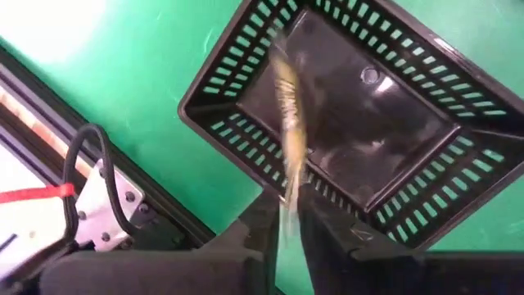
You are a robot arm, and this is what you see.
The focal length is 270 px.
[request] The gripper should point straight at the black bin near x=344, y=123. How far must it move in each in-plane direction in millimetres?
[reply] 43 mm right, then 12 mm up
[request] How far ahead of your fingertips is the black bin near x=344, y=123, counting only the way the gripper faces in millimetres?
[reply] around 76 mm
